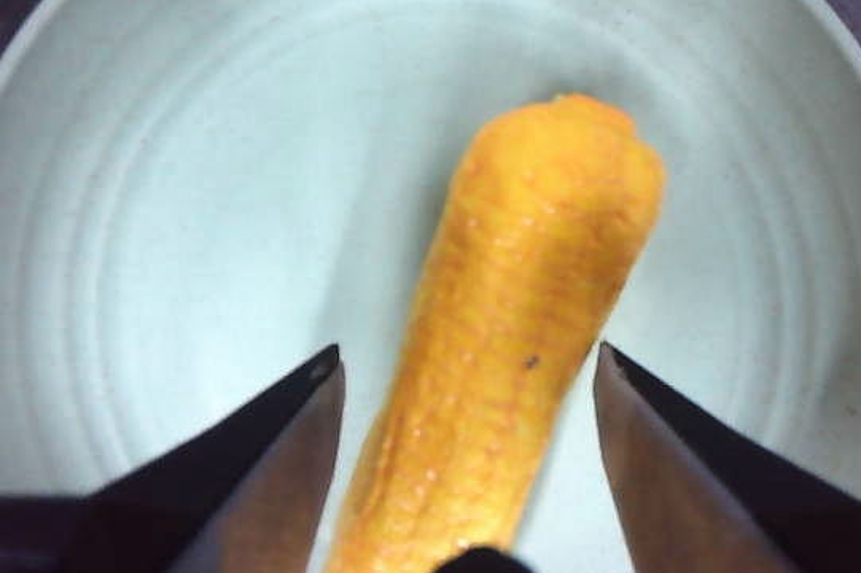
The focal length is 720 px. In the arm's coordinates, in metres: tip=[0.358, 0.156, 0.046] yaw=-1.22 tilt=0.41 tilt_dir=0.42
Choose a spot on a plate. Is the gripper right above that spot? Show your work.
Plate: pixel (215, 137)
Spot straight below the gripper: (470, 362)
Error right in the picture ≈ -0.058 m
Error up in the picture ≈ 0.047 m
Picture right, in the arm's axes = (cos(yaw), sin(yaw)) = (cos(-1.22), sin(-1.22)) = (0.344, -0.939)
Picture up, in the arm's axes = (-sin(yaw), cos(yaw)) = (0.939, 0.344)
Move = error right × picture right + error up × picture up = -0.058 × (0.344, -0.939) + 0.047 × (0.939, 0.344) = (0.024, 0.071) m
New position = tip + move = (0.358, 0.156) + (0.024, 0.071) = (0.382, 0.227) m
Length of the move = √(0.024² + 0.071²) = 0.075 m
Lined up (within 0.02 m)? 0.075 ≥ 0.02, so no
